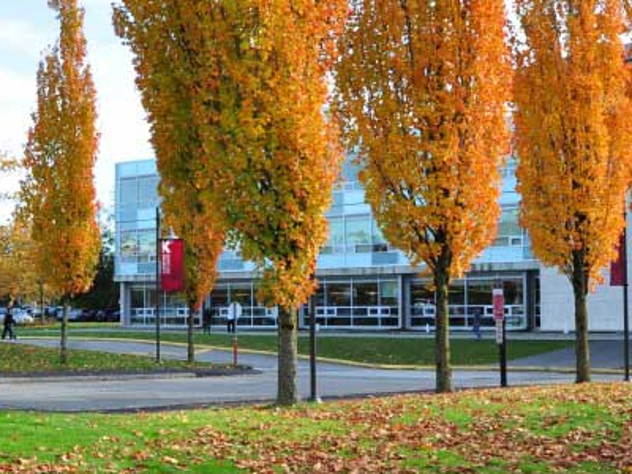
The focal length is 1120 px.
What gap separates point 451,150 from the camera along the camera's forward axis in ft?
55.1

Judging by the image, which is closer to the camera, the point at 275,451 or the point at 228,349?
the point at 275,451

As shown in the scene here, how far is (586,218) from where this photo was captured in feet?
64.7

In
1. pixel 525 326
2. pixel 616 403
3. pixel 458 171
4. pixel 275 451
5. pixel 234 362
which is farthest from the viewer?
pixel 525 326

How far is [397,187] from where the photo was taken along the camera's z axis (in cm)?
1717

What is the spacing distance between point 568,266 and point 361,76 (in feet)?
18.8

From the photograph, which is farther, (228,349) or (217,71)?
(228,349)

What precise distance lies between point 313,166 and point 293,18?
6.40 feet

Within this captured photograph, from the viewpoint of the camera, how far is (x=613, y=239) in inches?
781

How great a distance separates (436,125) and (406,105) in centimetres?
57

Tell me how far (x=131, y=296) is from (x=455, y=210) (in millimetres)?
54634

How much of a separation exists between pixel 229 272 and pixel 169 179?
43.4 metres

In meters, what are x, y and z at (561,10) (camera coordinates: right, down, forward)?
(4.44, -4.10, 19.91)

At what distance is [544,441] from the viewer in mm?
11154

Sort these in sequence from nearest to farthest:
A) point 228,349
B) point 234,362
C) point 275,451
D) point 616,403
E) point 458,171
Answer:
1. point 275,451
2. point 616,403
3. point 458,171
4. point 234,362
5. point 228,349

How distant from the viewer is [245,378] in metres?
28.9

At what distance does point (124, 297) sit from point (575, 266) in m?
52.0

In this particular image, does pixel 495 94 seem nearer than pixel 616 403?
No

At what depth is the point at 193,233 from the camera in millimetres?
30421

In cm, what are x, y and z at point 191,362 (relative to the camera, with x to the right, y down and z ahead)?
(-356, 363, 3255)

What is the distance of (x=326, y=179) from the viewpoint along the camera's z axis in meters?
15.2

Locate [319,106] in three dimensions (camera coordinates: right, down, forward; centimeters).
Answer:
(6, -175, 1500)

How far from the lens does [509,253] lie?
52139 mm
